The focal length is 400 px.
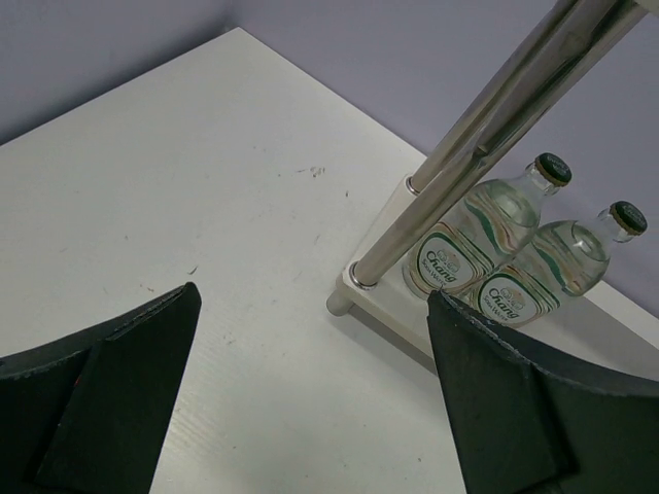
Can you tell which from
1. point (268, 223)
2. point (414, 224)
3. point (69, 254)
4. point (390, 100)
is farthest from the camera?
point (390, 100)

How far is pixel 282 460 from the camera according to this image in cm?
32.9

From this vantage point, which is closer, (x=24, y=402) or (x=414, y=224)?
(x=24, y=402)

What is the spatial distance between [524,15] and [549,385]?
0.526 m

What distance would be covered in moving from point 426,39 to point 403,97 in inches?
3.29

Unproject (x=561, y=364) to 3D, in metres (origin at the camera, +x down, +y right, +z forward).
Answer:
(0.023, 0.047, 0.080)

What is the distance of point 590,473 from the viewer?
62 mm

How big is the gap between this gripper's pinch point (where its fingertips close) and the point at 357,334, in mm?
279

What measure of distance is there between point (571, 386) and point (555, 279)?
29.7cm

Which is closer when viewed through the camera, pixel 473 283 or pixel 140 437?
pixel 140 437

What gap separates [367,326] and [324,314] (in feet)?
0.158

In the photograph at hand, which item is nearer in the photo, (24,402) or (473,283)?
(24,402)

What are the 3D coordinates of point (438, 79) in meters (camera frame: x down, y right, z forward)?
(-0.232, 0.151, 0.548)

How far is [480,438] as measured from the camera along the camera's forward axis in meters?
0.099

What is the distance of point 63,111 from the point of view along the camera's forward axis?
0.442 m

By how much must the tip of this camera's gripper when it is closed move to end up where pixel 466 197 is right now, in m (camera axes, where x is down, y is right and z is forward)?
(-0.060, 0.118, 0.174)

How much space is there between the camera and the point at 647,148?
0.488m

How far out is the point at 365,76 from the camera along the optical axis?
59.2cm

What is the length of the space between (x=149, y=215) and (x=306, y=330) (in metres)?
0.193

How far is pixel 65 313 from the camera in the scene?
1.068ft

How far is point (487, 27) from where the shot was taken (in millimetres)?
483

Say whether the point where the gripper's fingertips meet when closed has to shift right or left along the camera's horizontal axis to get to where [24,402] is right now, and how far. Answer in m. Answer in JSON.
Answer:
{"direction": "left", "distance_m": 0.043}

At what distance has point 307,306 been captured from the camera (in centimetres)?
41.3

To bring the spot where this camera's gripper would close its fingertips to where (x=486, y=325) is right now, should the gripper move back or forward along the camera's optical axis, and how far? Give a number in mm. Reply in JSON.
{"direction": "back", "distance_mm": 43}

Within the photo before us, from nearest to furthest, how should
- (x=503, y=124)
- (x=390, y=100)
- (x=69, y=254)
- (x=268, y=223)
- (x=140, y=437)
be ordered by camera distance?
(x=140, y=437) < (x=503, y=124) < (x=69, y=254) < (x=268, y=223) < (x=390, y=100)

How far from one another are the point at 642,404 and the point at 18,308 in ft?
1.279

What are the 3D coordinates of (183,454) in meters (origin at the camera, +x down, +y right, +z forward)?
(0.157, -0.110, 0.305)
